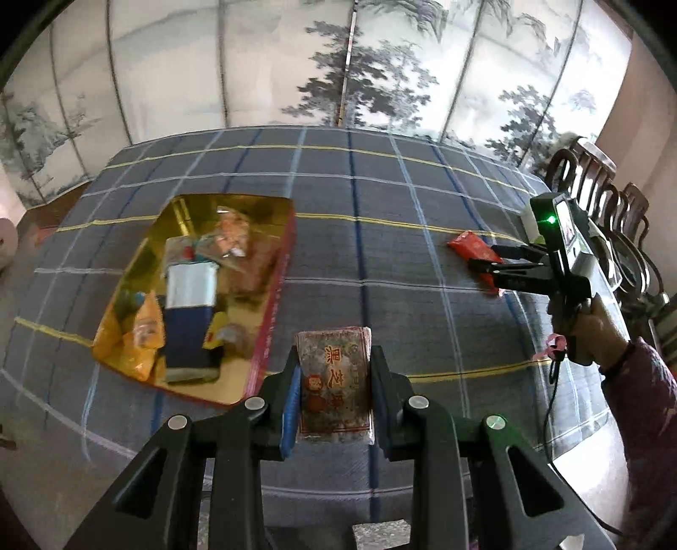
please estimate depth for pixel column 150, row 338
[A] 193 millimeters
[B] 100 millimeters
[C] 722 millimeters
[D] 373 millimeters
A
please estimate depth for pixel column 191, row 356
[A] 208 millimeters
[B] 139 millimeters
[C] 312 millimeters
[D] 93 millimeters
A
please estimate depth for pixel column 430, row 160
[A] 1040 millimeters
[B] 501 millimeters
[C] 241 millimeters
B
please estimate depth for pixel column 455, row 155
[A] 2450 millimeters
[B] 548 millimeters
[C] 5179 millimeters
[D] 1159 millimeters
B
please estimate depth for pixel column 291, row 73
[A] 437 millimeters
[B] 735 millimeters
B
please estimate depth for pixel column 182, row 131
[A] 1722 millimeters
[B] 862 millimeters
B
